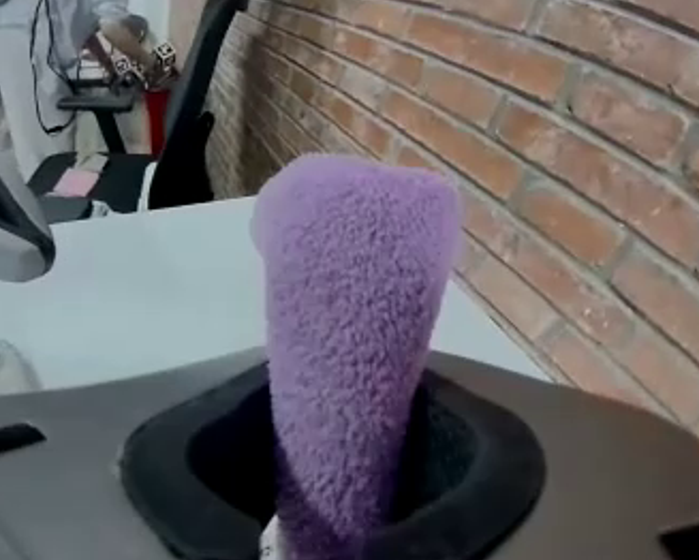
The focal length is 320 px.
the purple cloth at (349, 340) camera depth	7 centimetres
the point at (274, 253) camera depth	7 centimetres
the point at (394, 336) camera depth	7 centimetres
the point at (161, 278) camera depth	32 centimetres
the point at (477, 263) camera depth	40 centimetres
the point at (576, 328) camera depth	32 centimetres
